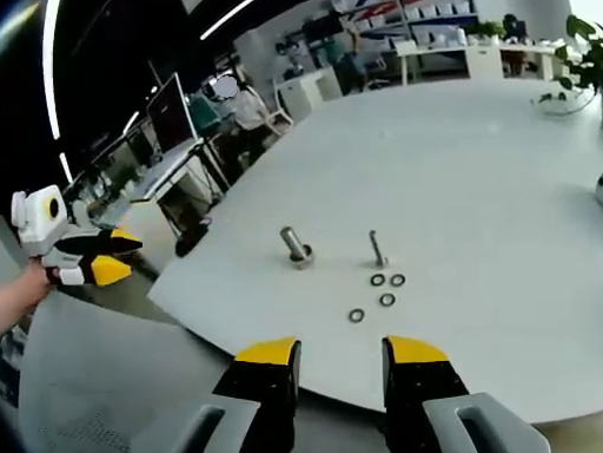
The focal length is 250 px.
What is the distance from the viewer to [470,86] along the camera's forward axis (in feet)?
2.24

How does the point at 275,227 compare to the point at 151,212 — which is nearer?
the point at 275,227

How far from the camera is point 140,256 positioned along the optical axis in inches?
73.25

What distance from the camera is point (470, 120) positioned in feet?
1.59

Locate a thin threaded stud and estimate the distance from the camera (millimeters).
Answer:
[379,256], 294 millimeters

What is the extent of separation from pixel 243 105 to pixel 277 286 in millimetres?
2261

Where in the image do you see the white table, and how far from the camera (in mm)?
(490,170), 335 mm

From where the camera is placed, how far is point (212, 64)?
3.99 meters

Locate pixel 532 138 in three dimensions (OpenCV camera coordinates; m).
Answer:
(0.491, -0.197, 0.338)

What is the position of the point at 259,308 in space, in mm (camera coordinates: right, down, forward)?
(-62, 117, 343)

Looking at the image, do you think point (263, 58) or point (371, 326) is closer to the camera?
point (371, 326)

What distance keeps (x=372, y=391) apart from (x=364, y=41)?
222.80 inches

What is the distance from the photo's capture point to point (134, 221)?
5.746 ft

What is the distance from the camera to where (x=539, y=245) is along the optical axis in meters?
0.20

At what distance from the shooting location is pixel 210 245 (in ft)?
1.79

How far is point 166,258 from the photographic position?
197.7 centimetres

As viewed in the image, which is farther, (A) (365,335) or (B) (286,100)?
(B) (286,100)

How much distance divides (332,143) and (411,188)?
356 mm

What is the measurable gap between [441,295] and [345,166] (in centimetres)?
37.7
